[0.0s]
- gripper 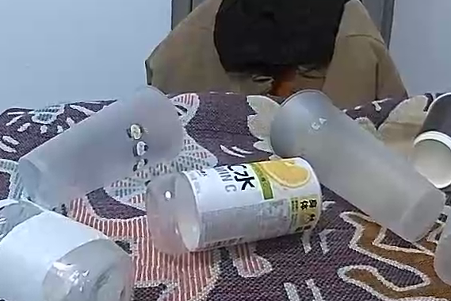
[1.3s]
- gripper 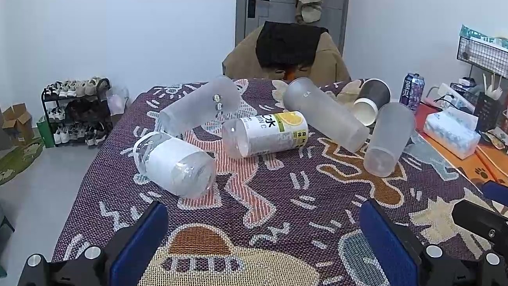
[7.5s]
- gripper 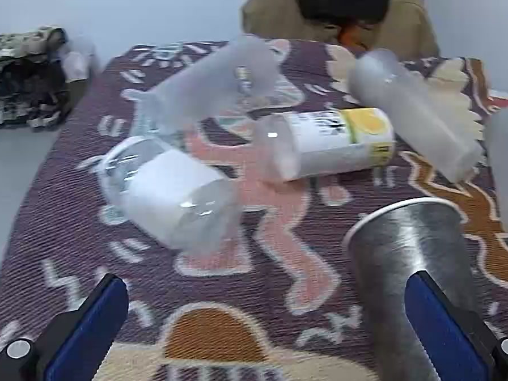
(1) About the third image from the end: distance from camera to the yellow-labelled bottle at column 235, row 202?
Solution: around 360 millimetres
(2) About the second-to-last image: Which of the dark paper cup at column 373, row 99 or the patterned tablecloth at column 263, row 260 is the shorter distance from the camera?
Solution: the patterned tablecloth
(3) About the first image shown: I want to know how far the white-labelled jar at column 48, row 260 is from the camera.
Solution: around 271 millimetres
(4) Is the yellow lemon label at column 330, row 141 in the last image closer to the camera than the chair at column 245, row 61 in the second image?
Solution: yes
